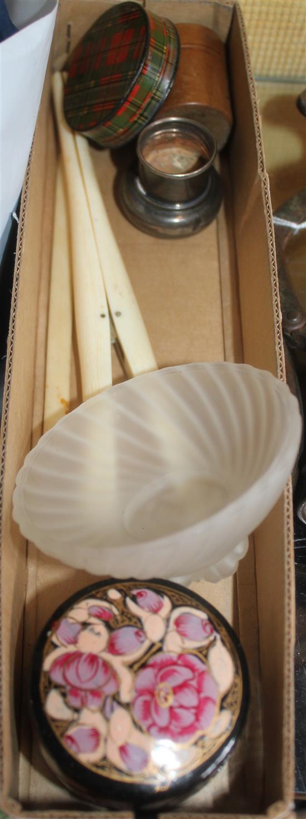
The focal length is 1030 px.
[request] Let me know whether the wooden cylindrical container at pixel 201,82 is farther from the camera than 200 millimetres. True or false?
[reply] True.
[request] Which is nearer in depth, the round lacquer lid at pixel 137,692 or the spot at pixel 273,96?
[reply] The round lacquer lid at pixel 137,692 is in front.
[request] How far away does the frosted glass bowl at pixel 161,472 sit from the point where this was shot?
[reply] 45.8 centimetres, roughly.
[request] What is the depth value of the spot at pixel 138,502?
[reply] That's 45.0 centimetres.
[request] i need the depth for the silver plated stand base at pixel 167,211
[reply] The depth is 55.4 centimetres.
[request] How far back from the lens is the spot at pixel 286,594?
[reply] Estimated at 41.7 centimetres.
